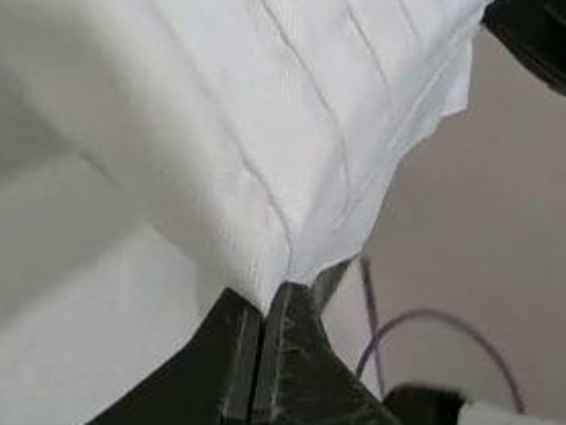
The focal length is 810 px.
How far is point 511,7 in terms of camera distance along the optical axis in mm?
396

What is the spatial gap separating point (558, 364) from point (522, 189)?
0.722ft

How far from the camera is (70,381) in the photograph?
16.21 inches

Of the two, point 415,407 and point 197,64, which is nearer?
point 197,64

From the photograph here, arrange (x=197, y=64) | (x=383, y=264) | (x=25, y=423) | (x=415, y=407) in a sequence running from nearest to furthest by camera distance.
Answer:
(x=197, y=64) < (x=25, y=423) < (x=415, y=407) < (x=383, y=264)

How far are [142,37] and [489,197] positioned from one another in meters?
0.79

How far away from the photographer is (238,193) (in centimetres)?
13.7

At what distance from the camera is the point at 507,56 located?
81.7 cm

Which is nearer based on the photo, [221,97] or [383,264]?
[221,97]

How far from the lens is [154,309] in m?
0.49

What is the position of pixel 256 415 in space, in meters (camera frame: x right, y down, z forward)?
(-0.003, 0.022, 0.086)

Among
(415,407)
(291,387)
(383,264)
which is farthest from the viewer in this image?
(383,264)

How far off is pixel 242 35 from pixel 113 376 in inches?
13.25

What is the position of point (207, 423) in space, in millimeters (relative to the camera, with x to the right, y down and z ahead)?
(-8, 22, 83)

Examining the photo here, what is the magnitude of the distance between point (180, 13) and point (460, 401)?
1.877 ft

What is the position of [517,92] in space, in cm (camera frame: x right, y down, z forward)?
(24.4, -12.4, 82.8)

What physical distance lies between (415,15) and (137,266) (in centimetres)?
29.5

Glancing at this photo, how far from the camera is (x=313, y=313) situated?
0.13m

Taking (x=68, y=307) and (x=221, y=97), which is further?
(x=68, y=307)

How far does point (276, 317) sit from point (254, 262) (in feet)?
0.05

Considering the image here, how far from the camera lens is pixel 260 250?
138 millimetres

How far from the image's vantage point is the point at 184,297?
0.53 meters

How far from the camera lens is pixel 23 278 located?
14.96 inches
